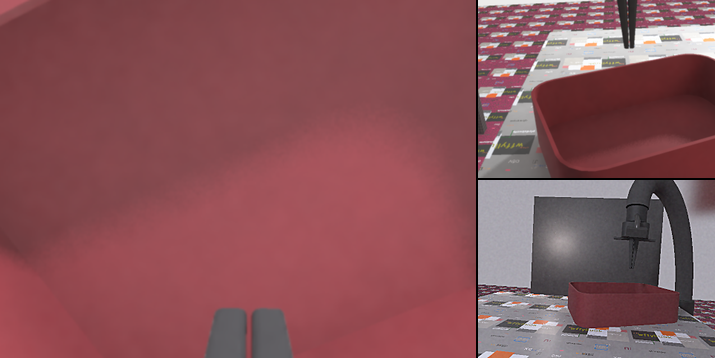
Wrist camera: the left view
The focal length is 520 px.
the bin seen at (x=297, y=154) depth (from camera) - 0.253 m.
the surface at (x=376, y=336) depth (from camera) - 0.292 m.
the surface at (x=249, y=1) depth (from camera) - 0.221 m.
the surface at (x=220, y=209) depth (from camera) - 0.266 m.
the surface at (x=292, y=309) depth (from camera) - 0.295 m.
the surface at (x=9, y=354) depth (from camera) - 0.242 m.
